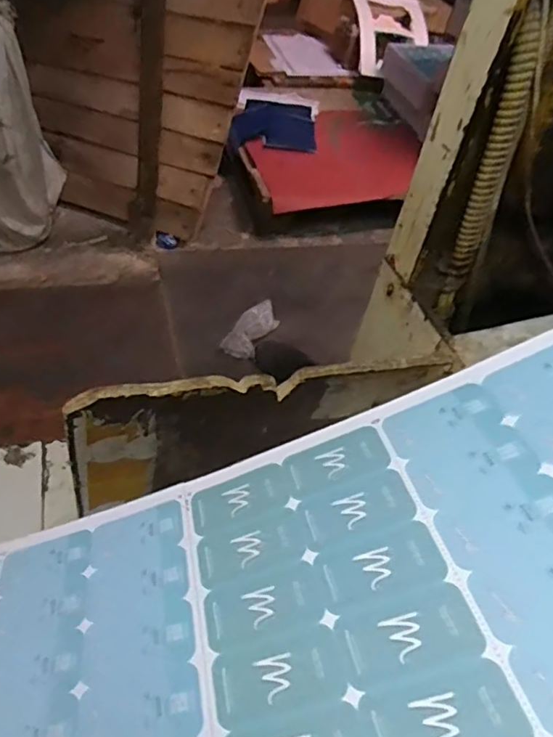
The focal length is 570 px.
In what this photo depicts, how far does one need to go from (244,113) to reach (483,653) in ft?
6.585

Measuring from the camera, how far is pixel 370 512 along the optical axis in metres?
0.478

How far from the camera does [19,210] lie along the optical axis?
1.442m

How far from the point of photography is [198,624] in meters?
0.443

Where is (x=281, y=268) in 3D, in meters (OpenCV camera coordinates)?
(0.008, -0.268, 1.554)

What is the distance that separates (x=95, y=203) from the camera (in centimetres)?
180.0

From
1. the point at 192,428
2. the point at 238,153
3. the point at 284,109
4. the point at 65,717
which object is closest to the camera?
the point at 65,717

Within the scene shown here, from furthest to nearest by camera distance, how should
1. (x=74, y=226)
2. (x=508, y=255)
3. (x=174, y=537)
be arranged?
(x=74, y=226)
(x=508, y=255)
(x=174, y=537)

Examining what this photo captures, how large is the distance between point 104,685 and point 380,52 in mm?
2587

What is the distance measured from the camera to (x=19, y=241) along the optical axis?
1.488m

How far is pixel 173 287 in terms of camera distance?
1484 mm

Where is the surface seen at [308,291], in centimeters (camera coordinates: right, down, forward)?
(7.9, -20.5, 156.0)

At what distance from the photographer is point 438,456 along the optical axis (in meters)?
0.497

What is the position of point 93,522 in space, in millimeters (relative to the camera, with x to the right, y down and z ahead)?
(-188, 158, 558)

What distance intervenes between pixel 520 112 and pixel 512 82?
3.9 cm

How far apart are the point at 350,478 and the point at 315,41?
244.9 cm

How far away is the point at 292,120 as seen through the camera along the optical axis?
6.857 feet

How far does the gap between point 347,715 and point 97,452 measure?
43.4 centimetres

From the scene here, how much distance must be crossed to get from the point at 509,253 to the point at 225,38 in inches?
41.69

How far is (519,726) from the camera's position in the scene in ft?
1.126

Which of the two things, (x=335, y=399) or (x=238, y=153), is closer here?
(x=335, y=399)

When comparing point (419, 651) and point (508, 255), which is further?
point (508, 255)

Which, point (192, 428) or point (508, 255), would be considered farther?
point (508, 255)
